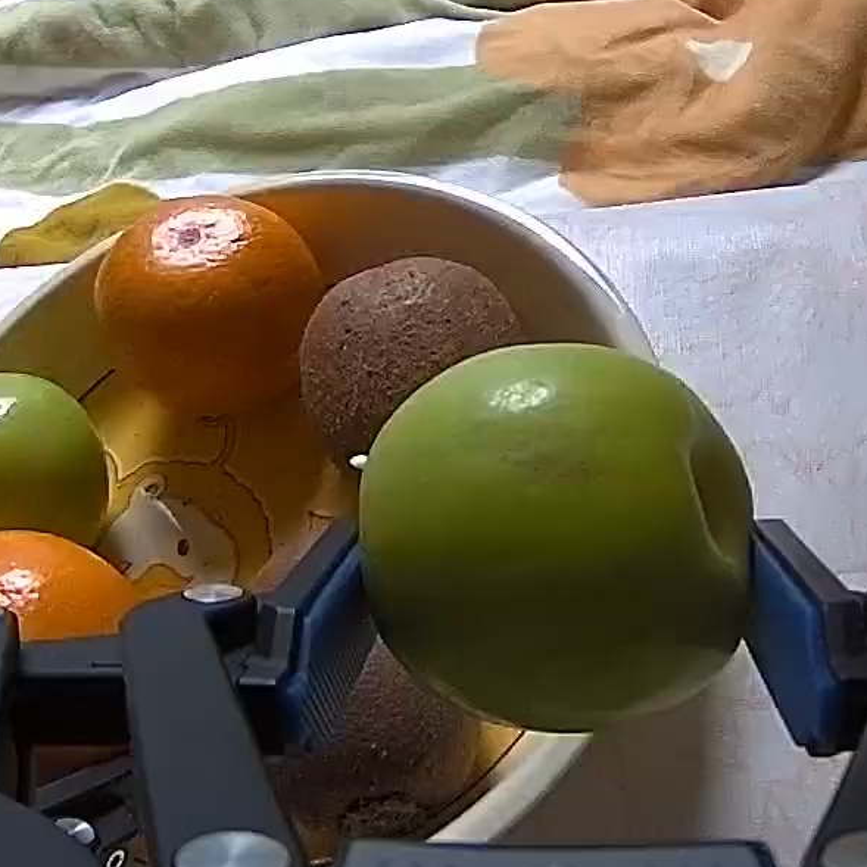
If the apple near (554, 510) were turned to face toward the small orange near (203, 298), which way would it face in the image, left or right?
left
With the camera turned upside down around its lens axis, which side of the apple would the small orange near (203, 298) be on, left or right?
right
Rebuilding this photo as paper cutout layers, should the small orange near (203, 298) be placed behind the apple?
yes
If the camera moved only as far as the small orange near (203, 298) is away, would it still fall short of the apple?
no
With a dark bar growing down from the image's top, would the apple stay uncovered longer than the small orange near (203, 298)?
yes
